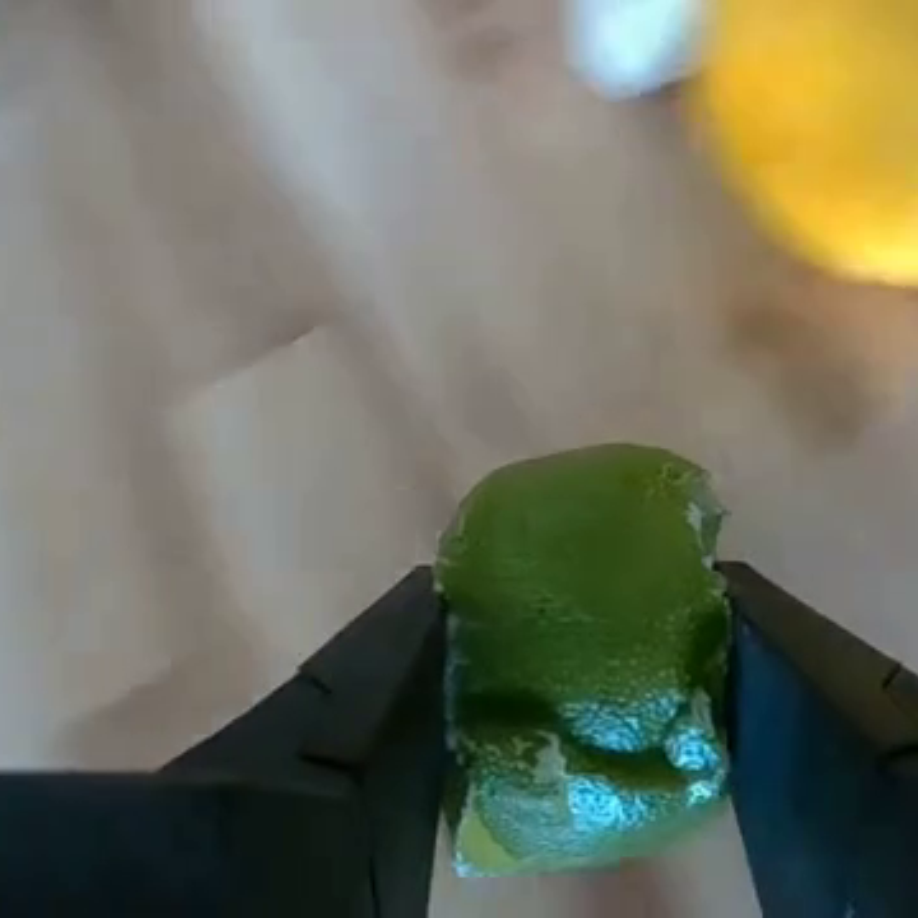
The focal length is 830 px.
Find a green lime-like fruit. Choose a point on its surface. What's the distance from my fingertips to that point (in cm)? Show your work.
Where the fingertips would meet: at (579, 610), depth ≈ 11.0 cm
Green lime-like fruit: at (580, 582), depth ≈ 9.4 cm
Ahead = object depth - fingertip depth = 9.4 - 11.0 = -1.6 cm
Right of the fingertips ≈ -0.1 cm
Down from the fingertips ≈ -0.6 cm
Straight-line distance = sqrt(ahead^2 + right^2 + down^2) = sqrt((-1.6)^2 + (-0.1)^2 + (-0.6)^2) = 1.7 cm
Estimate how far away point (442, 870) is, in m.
0.13
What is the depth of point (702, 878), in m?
0.12
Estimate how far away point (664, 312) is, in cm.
15.8
